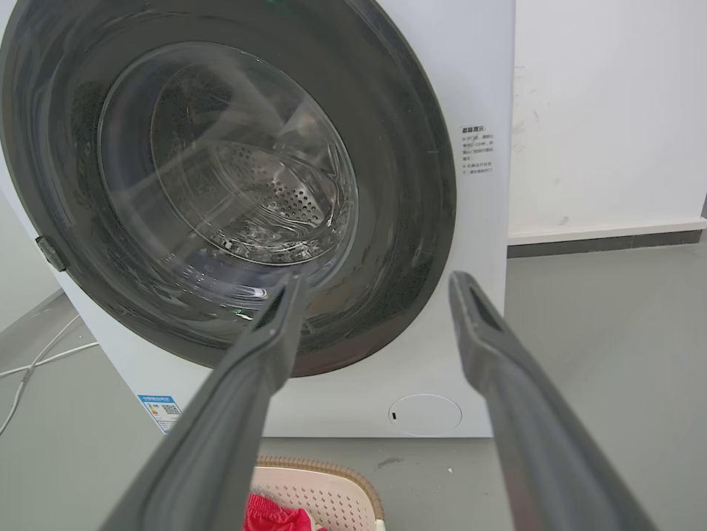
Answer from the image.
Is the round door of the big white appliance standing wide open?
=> No, the round door is closed.
Is pixel [60, 355] more than 160 cm from where the picture was taken?
=> no
Is pixel [599, 174] nearer the camera than the basket at [328, 495], or is it the reverse?
=> the basket at [328, 495]
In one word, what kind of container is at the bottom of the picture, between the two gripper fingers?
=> Basket
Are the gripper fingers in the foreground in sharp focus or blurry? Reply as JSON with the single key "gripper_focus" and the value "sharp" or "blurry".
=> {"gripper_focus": "blurry"}
